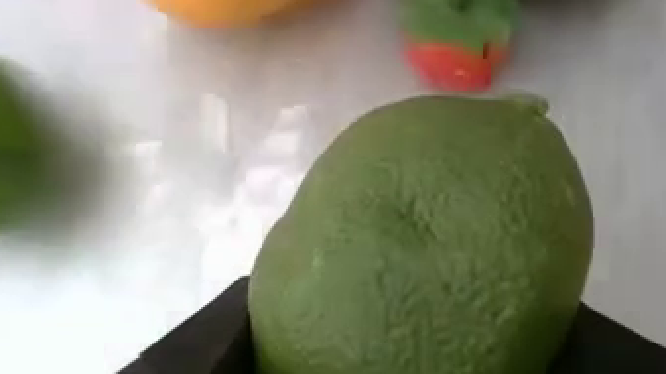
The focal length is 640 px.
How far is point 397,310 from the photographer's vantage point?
75mm

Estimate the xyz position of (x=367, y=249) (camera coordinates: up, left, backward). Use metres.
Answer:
(-0.008, -0.004, -0.077)

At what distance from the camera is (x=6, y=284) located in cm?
17.5

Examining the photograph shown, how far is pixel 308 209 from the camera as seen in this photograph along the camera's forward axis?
0.280 feet

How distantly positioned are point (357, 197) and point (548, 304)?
27 millimetres

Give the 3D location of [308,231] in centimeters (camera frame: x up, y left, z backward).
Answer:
(-0.6, 0.3, -8.3)

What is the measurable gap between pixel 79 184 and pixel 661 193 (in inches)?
6.18

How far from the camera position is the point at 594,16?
0.18m

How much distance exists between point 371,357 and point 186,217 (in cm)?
11.0

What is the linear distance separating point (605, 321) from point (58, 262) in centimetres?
14.4

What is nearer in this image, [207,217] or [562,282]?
[562,282]

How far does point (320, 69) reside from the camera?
18.2cm

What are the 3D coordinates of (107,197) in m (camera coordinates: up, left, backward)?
(-0.003, 0.063, -0.179)

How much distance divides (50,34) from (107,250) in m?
0.07

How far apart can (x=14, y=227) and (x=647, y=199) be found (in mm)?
171

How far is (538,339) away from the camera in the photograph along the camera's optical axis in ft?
0.25

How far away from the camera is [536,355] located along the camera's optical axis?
78 millimetres

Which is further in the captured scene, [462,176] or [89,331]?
[89,331]

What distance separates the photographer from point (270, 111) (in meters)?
0.18

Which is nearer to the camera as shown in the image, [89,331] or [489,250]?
[489,250]

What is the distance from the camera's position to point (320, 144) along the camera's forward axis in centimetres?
17.6
